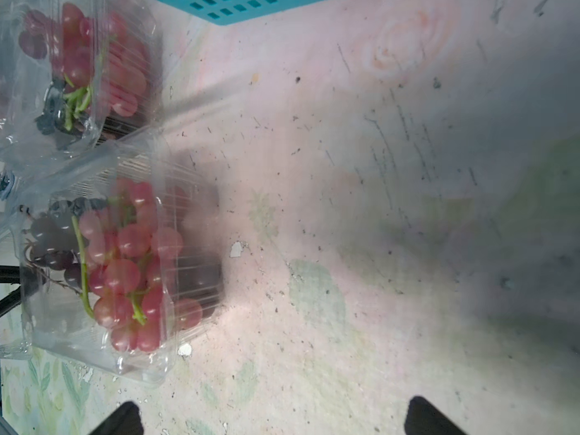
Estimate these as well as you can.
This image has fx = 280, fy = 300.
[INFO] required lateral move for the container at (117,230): left
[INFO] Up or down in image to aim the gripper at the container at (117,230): up
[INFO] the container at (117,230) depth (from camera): 16.2 cm
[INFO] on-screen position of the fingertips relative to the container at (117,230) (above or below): below
